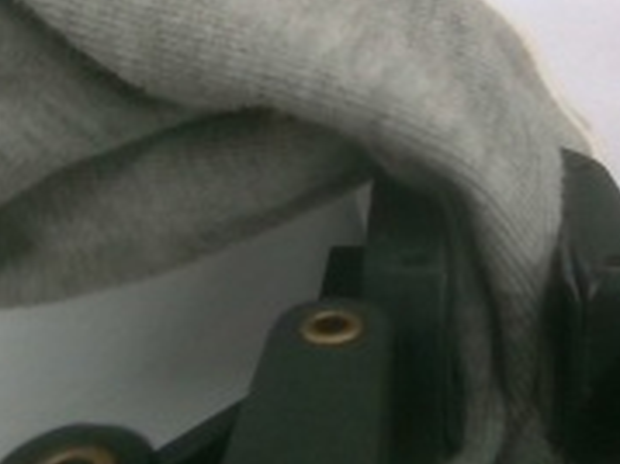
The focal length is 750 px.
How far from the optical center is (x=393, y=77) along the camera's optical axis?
81 mm

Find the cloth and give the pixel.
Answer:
(199, 112)

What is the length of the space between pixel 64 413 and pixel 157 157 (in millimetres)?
93

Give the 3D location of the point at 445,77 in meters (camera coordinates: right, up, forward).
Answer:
(0.016, 0.018, 0.085)

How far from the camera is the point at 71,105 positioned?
0.308 feet

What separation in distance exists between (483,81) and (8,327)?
0.13 m

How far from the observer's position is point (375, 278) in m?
0.08

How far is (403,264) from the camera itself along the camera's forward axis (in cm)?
8.0

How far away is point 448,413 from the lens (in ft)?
0.28

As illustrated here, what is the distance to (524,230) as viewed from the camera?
83 millimetres

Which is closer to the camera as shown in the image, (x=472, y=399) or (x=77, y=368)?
(x=472, y=399)

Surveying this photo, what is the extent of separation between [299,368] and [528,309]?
0.101ft

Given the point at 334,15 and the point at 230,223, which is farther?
the point at 230,223

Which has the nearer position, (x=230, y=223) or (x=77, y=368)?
(x=230, y=223)

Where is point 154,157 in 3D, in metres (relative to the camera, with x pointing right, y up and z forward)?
(-0.020, 0.010, 0.103)

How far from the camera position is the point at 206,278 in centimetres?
20.4

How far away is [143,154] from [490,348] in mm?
51

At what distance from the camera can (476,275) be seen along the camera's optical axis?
0.285 ft
